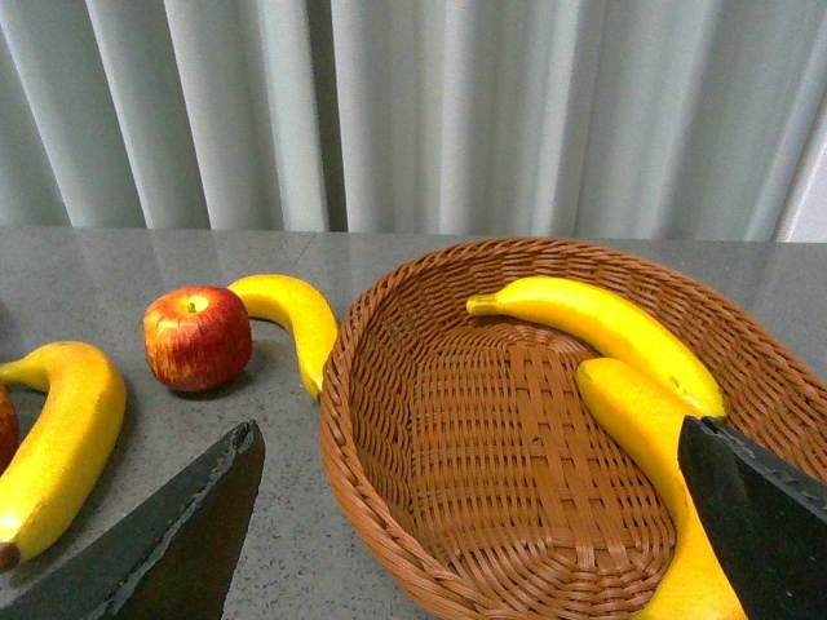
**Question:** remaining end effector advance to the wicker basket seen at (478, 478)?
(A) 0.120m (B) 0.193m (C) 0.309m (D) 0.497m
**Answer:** (A) 0.120m

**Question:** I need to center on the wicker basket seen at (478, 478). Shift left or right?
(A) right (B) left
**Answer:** (A) right

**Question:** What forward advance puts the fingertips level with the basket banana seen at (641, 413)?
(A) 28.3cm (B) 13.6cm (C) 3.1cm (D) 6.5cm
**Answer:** (B) 13.6cm

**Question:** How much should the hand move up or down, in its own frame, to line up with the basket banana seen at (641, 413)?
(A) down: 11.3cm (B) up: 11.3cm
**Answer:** (A) down: 11.3cm

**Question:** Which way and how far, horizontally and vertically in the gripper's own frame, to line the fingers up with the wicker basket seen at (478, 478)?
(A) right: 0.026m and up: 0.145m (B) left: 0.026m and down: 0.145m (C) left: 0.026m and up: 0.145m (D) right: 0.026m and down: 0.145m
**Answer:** (D) right: 0.026m and down: 0.145m

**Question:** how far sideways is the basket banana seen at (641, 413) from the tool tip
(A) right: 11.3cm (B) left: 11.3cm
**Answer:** (A) right: 11.3cm

